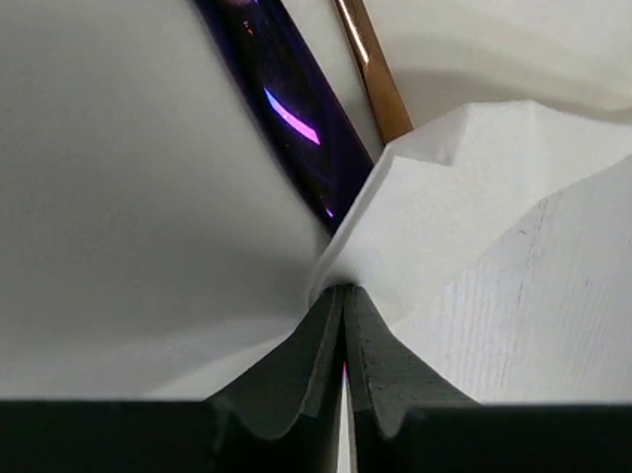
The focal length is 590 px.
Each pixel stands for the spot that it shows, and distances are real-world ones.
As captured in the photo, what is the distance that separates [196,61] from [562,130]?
0.312 ft

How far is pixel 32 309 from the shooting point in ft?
0.37

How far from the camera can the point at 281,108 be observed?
105mm

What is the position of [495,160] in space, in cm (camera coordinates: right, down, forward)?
(4.3, -1.8, 14.1)

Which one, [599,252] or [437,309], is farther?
[599,252]

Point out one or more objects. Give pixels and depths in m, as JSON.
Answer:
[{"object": "utensils", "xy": [347, 6], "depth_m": 0.103}, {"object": "napkin", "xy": [508, 163], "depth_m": 0.144}]

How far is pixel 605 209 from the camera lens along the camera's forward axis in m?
0.18

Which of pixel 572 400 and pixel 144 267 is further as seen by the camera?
pixel 572 400

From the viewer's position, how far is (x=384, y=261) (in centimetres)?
14.3

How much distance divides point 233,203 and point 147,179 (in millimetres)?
17

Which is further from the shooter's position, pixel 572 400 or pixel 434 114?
pixel 572 400

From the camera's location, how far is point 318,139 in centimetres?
11.2

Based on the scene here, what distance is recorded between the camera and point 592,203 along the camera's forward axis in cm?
17.9

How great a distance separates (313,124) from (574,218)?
107 mm

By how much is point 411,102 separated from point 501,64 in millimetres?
25

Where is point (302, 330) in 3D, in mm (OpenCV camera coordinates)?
(-3, 18, 110)

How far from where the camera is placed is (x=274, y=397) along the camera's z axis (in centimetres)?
7.9

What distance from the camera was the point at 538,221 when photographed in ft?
0.55
